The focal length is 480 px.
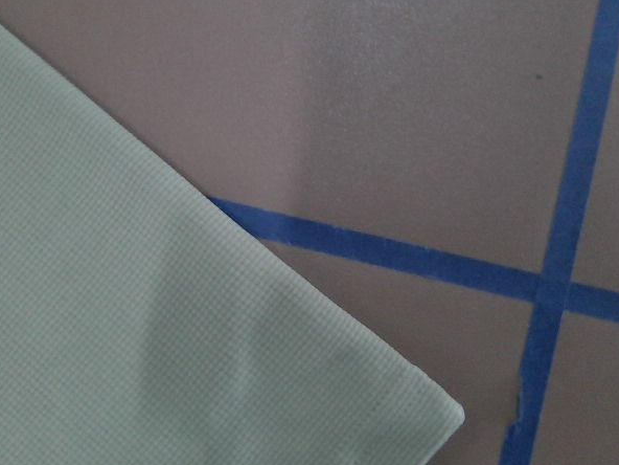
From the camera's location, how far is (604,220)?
0.166 metres

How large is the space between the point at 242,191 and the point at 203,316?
1.80 inches

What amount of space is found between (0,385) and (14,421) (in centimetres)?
1.3

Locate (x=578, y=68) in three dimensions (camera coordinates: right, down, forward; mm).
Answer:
(95, -58, 168)

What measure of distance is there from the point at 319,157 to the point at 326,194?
1.3cm

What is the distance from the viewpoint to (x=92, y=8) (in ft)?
0.571

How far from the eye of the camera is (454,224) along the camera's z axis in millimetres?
167

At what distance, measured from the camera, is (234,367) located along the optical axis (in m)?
0.167

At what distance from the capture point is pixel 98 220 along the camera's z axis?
0.171 metres

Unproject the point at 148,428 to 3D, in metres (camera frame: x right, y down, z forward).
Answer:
(-0.055, 0.067, 0.167)

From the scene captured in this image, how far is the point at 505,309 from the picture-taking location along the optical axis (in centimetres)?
16.6

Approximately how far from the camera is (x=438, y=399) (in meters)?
0.165

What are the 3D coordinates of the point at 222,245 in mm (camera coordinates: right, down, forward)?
(-30, 5, 169)

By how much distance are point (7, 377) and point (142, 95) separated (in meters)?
0.109

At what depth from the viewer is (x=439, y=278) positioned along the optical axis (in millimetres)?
167

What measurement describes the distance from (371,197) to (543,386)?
0.283 feet

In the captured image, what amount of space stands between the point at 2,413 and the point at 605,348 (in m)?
0.209

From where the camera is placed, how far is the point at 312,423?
0.166 meters
